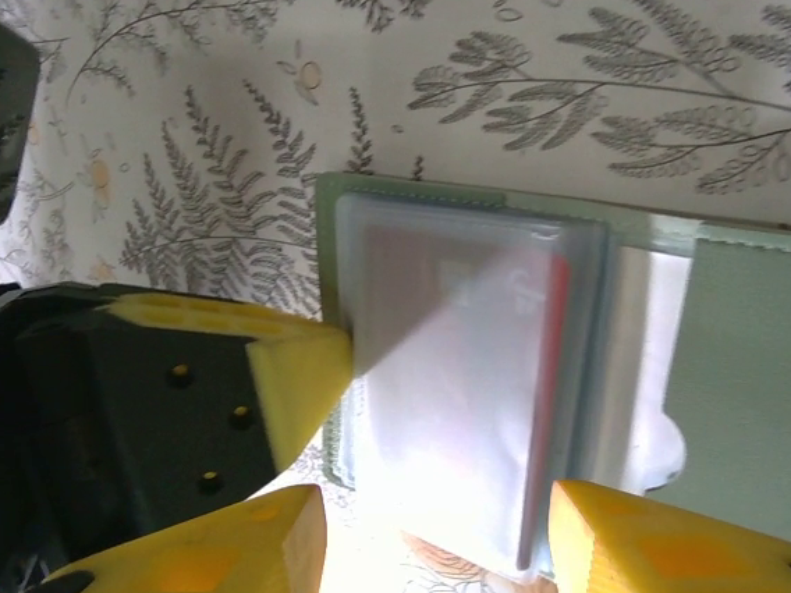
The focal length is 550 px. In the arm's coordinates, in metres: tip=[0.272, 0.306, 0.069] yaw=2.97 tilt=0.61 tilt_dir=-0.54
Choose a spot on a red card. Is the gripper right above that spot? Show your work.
Red card: pixel (543, 372)
Going straight down, the gripper lands at: (535, 415)
Error right in the image ≈ 0.002 m
Error up in the image ≈ 0.012 m
Image right, in the arm's axes = (cos(yaw), sin(yaw)) = (cos(2.97), sin(2.97)) = (-0.985, 0.171)
Image up, in the arm's axes = (-sin(yaw), cos(yaw)) = (-0.171, -0.985)
Move = error right × image right + error up × image up = 0.002 × (-0.985, 0.171) + 0.012 × (-0.171, -0.985) = (-0.004, -0.011) m
Target = tip + move = (0.272, 0.306) + (-0.004, -0.011) = (0.268, 0.295) m
Length of the move = √((-0.004)² + (-0.011)²) = 0.012 m
Lined up (within 0.02 m)? 0.012 < 0.02, so yes
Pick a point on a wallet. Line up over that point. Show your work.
Wallet: pixel (776, 372)
Going straight down, the gripper lands at: (535, 415)
Error right in the image ≈ 0.048 m
Error up in the image ≈ 0.018 m
Image right, in the arm's axes = (cos(yaw), sin(yaw)) = (cos(2.97), sin(2.97)) = (-0.985, 0.171)
Image up, in the arm's axes = (-sin(yaw), cos(yaw)) = (-0.171, -0.985)
Move = error right × image right + error up × image up = 0.048 × (-0.985, 0.171) + 0.018 × (-0.171, -0.985) = (-0.050, -0.010) m
Target = tip + move = (0.272, 0.306) + (-0.050, -0.010) = (0.222, 0.296) m
Length of the move = √((-0.050)² + (-0.010)²) = 0.051 m
Lined up already (within 0.02 m)? 0.051 ≥ 0.02, so no
